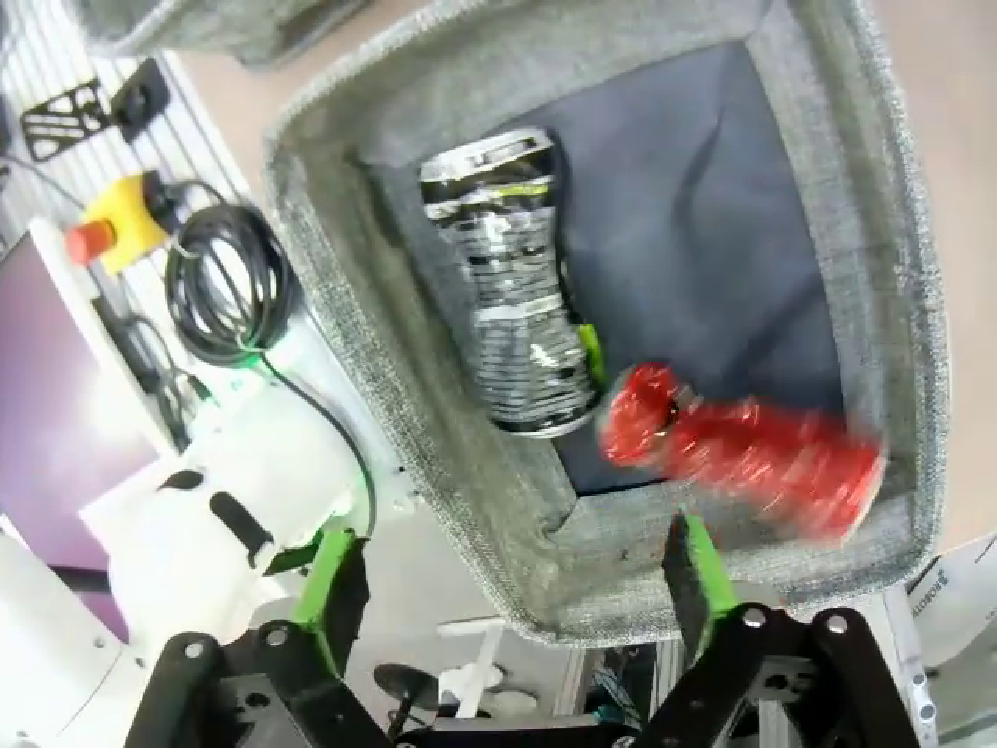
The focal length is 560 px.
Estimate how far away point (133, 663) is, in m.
0.284
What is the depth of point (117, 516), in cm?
60.8
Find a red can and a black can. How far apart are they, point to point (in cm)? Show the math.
Red can: at (732, 449), depth ≈ 23.0 cm
Black can: at (516, 295), depth ≈ 23.3 cm
Difference across the image ≈ 11.5 cm
Depth difference = 23.3 − 23.0 = 0.3 cm
Distance = √(difference across the image² + depth difference²) = √(11.5² + 0.3²) = 11.5 cm
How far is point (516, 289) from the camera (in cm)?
23.2
